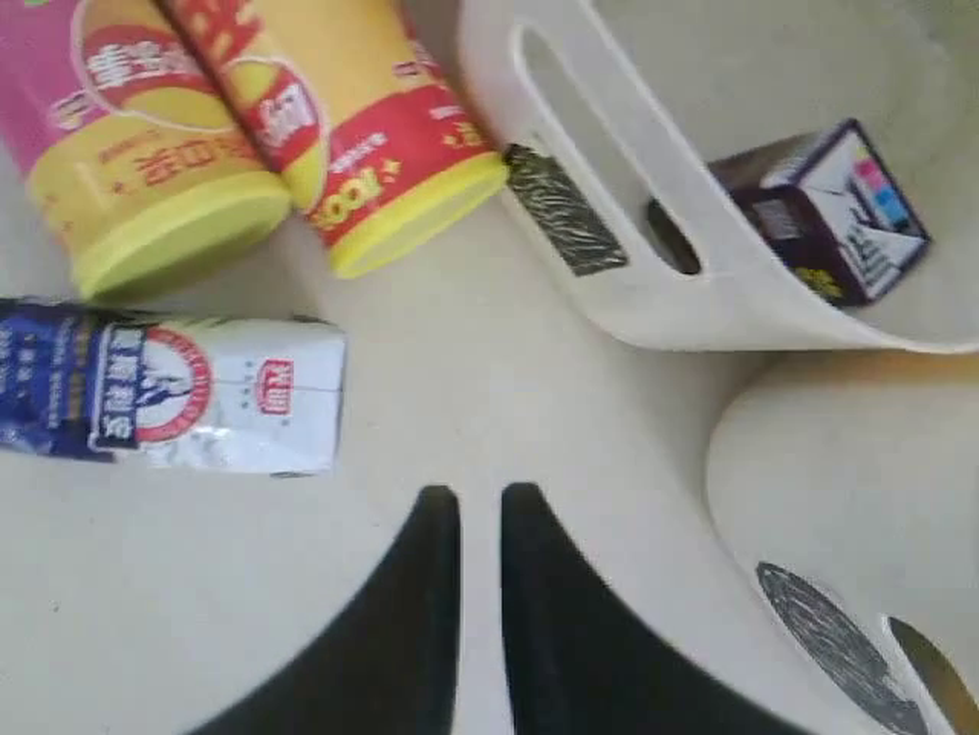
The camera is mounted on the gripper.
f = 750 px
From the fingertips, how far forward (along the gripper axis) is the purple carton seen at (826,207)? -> About 12.8cm.
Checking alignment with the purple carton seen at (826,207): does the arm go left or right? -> Right.
